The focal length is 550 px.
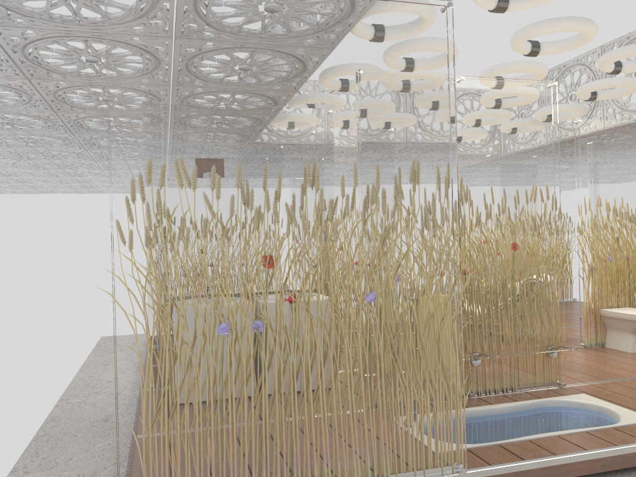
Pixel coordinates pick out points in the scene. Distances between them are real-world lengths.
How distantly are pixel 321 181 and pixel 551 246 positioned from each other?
2714mm

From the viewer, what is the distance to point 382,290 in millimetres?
2897

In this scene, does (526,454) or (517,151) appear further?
(517,151)

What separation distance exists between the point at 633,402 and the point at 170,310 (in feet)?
11.9

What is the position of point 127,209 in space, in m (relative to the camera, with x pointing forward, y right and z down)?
(2.56, -0.89, -0.13)

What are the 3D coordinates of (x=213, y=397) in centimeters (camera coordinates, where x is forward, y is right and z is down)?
(265, -50, 76)

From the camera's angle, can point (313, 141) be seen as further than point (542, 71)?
No

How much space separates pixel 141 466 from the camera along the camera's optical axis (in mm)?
2562

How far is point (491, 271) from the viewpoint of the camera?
4.50m

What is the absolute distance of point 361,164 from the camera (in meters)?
2.87

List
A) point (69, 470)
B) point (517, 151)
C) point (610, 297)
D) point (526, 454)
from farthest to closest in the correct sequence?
point (610, 297) > point (517, 151) > point (69, 470) > point (526, 454)

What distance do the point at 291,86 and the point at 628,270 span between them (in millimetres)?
5346

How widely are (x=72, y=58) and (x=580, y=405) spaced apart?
4.82 meters

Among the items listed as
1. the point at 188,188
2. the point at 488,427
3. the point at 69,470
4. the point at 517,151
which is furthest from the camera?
the point at 517,151

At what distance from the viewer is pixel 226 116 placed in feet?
8.81

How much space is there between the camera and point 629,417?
3857 millimetres

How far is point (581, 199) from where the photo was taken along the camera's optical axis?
246 inches

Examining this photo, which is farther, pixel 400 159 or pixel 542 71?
pixel 542 71

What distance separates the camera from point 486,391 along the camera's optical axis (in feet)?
14.7

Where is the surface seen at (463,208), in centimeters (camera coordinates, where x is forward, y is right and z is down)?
(444, 117, -24)

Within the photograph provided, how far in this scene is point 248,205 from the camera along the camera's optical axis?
271 cm

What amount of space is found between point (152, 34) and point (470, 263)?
2.97 metres

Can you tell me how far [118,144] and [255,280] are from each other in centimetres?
90
